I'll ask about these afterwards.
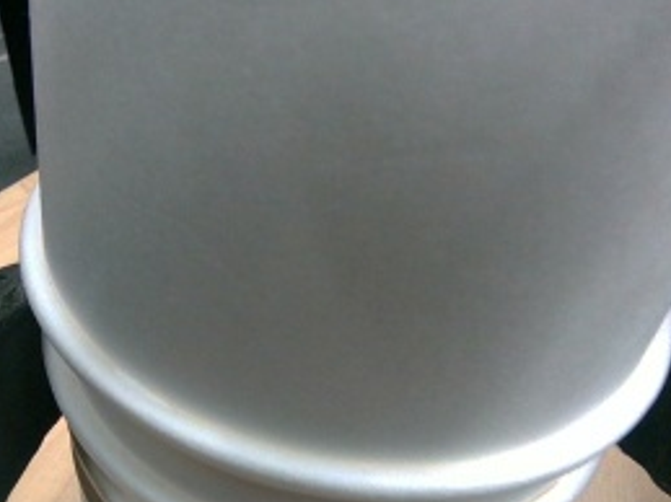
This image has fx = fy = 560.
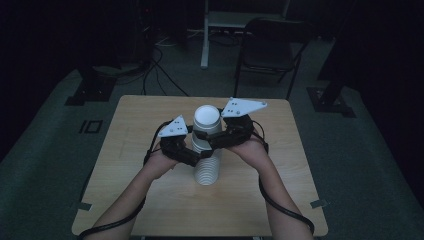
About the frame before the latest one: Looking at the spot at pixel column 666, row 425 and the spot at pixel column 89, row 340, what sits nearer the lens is the spot at pixel column 89, row 340.
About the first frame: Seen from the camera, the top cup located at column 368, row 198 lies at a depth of 1.4 inches.
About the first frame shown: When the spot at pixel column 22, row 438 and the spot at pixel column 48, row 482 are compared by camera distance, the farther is the spot at pixel column 48, row 482.
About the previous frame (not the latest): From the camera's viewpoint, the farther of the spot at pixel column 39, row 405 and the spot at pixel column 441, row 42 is the spot at pixel column 39, row 405.
